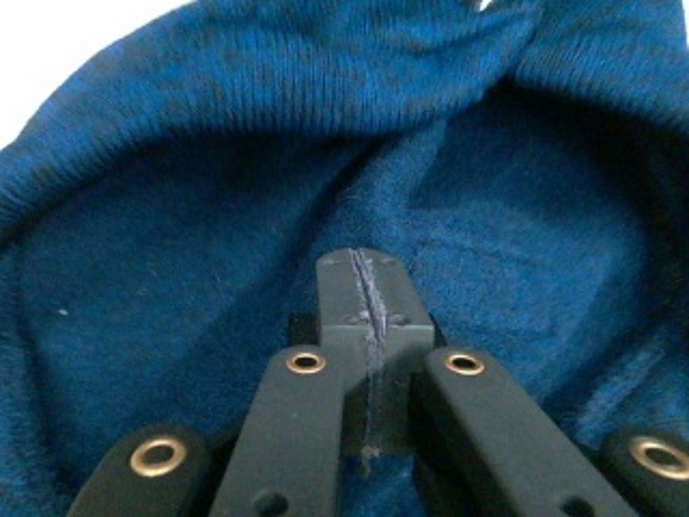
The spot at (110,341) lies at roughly 121 millimetres from the camera.
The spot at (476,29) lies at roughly 119 millimetres from the camera.
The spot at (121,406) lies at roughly 121 millimetres from the camera.
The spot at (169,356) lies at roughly 124 millimetres from the camera.
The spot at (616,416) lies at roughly 137 millimetres from the camera.
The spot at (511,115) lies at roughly 146 millimetres from the camera.
